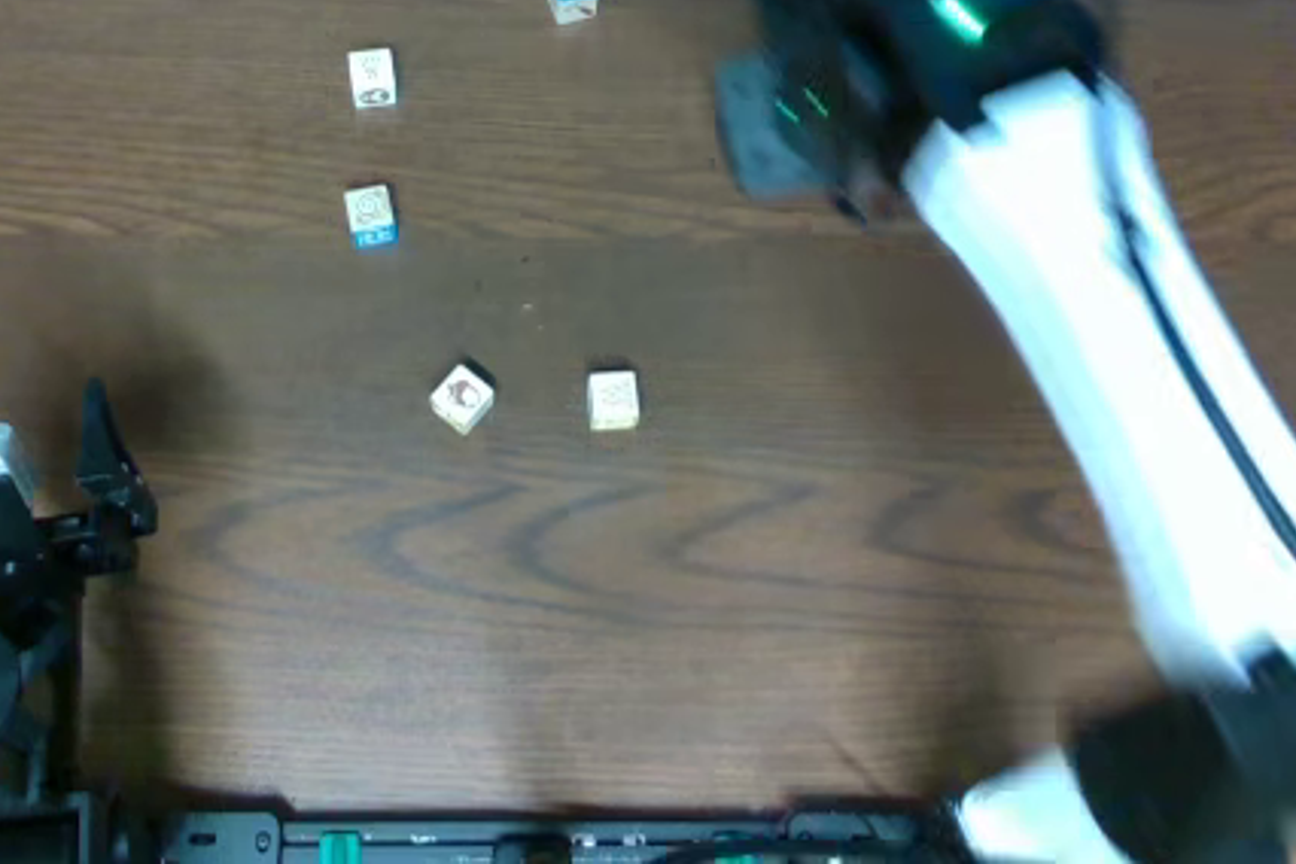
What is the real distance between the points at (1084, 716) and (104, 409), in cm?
49.1
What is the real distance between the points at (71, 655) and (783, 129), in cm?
42.7
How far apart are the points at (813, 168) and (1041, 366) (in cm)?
20.5
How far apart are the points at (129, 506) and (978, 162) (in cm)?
45.0
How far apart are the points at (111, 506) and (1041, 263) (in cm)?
46.4
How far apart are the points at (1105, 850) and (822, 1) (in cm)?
35.5
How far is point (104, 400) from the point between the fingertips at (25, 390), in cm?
4.5
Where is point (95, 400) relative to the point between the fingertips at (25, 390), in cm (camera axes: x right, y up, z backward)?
4.4, -0.4, 2.2
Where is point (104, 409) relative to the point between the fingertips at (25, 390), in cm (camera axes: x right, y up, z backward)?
4.7, -0.9, 1.5
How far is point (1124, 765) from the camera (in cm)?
46.6
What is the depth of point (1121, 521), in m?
0.458
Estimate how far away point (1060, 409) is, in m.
0.476
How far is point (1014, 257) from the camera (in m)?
0.467
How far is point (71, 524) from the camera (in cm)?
69.1
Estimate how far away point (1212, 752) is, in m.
0.409
